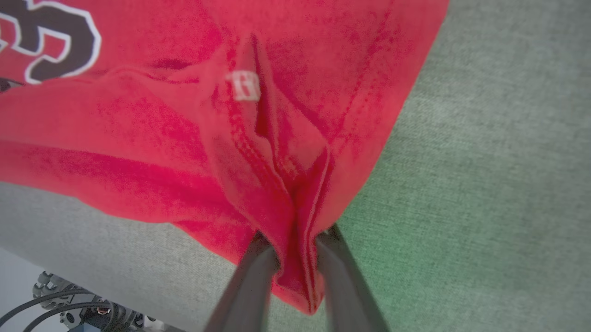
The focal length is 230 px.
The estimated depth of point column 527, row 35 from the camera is 7.6 cm.
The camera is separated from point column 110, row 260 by 14.0 cm.
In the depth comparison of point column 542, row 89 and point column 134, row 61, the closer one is point column 542, row 89.
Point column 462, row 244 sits 9.4 cm from the camera.
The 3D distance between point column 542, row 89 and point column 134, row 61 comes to 16.6 cm.
